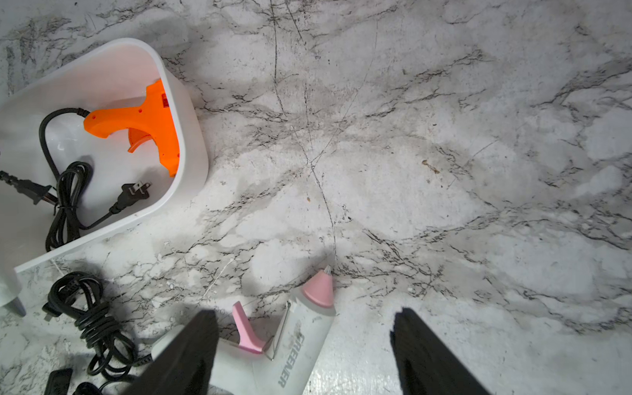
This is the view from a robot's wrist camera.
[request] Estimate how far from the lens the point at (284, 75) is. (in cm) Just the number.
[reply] 27.8
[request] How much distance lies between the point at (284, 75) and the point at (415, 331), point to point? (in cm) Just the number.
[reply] 26.1
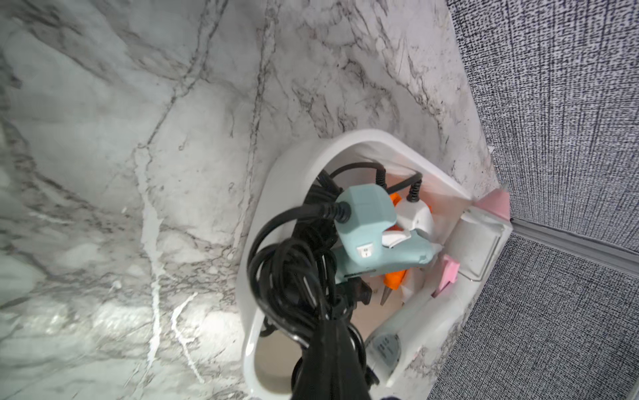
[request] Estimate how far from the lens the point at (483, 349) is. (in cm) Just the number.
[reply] 58.7
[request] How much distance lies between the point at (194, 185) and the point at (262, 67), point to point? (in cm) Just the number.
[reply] 7.7
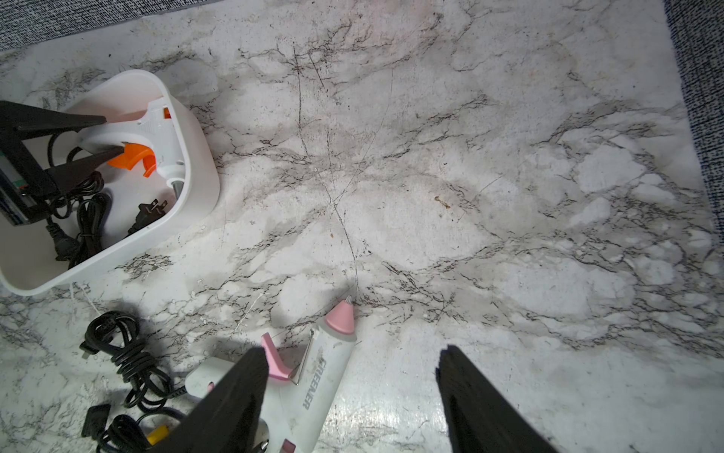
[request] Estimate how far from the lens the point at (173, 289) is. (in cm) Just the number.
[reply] 30.4
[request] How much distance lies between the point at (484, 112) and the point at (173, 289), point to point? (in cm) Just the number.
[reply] 40.3
